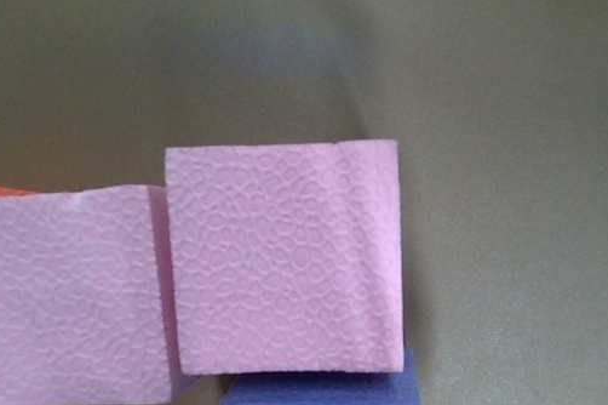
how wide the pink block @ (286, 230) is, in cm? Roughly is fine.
To grasp the pink block @ (286, 230), the gripper must open about 6cm.
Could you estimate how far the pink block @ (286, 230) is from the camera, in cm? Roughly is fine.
Seen from the camera, the pink block @ (286, 230) lies at a depth of 12cm.
